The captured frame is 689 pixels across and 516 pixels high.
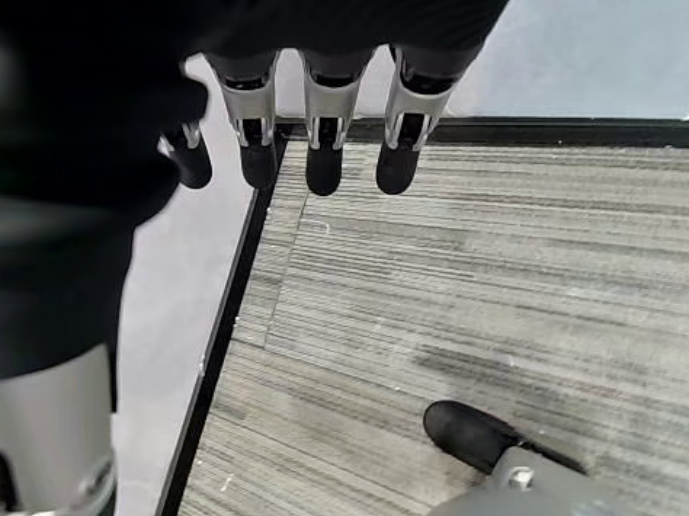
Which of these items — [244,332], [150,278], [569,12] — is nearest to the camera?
[569,12]

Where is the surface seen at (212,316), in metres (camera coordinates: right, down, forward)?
(-0.214, 0.094, 0.721)

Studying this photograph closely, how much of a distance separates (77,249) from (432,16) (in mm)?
66

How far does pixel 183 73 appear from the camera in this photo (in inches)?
2.47

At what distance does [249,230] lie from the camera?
0.773 meters

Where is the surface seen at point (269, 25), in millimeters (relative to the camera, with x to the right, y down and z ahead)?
(-12, -36, 73)

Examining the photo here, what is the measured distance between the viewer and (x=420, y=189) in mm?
721

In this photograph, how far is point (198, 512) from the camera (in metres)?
0.685

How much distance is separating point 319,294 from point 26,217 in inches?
26.97

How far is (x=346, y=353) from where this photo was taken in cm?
68.5

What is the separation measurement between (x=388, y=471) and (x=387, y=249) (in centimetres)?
31.9

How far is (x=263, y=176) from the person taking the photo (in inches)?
7.36

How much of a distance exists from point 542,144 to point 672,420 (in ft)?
1.197

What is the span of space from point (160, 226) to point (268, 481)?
41.1 cm

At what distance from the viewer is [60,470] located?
68 millimetres

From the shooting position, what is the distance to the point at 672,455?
20.83 inches

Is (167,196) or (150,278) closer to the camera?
(167,196)

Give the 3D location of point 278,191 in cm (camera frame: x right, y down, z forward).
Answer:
(-11.9, -12.1, 82.3)

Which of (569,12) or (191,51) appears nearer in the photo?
(191,51)

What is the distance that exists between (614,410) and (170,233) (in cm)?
59.3

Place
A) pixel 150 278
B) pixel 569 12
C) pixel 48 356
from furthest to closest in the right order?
pixel 150 278 → pixel 569 12 → pixel 48 356

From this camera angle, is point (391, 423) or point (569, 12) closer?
point (569, 12)

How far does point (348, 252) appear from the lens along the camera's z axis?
0.736 m
